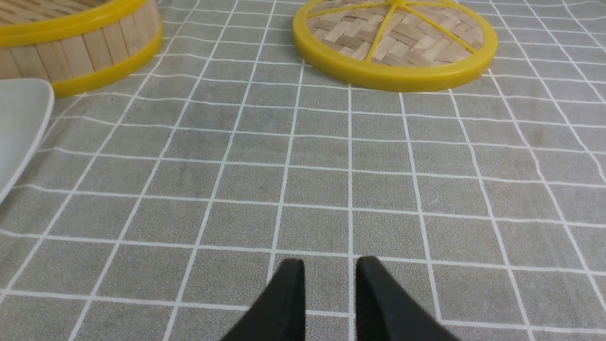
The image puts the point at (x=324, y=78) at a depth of 42.9 cm.
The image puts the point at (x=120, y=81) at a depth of 41.1 cm.
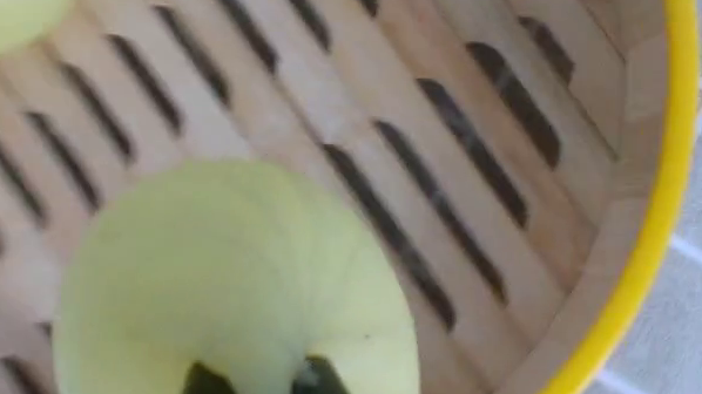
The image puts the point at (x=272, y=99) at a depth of 25.1 cm.
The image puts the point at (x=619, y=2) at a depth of 23.5 cm.
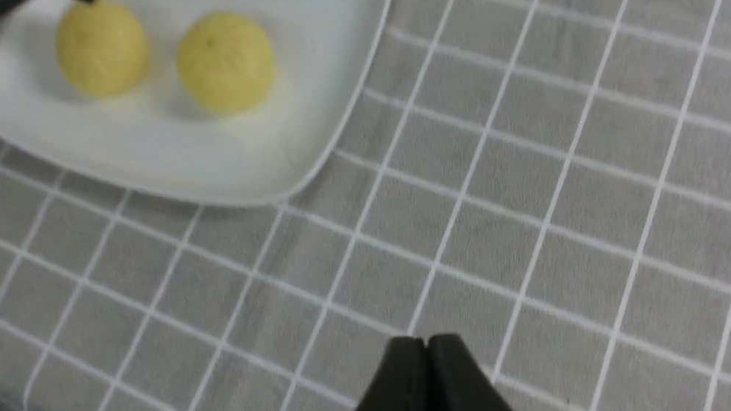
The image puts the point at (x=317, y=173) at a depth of 39.2 cm.
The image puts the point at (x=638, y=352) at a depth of 32.3 cm.
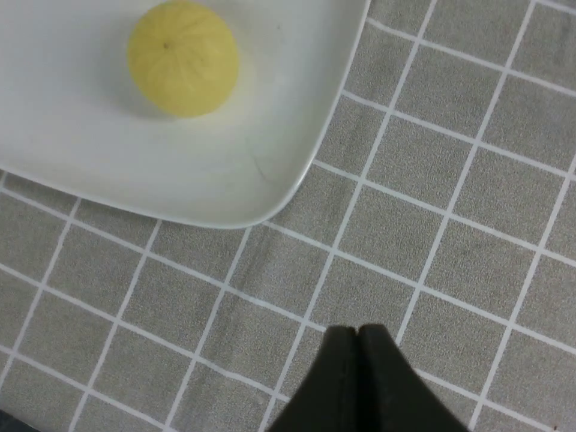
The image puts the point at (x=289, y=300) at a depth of 29.1 cm.
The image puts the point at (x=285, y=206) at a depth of 29.6 cm.
